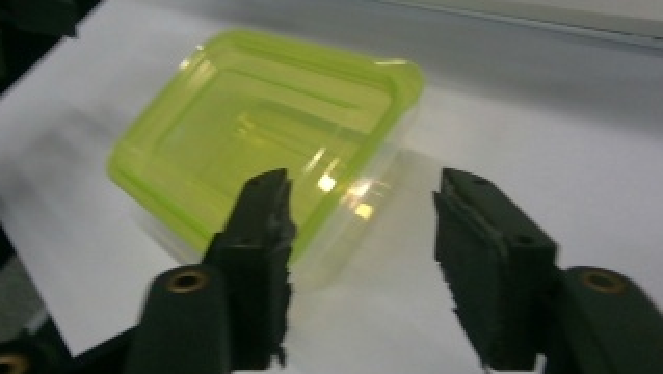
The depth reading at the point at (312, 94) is 22.0 cm.
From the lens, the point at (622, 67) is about 20.2 cm away.
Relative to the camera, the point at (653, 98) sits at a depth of 18.9 cm.
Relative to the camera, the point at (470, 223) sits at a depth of 8.6 cm.
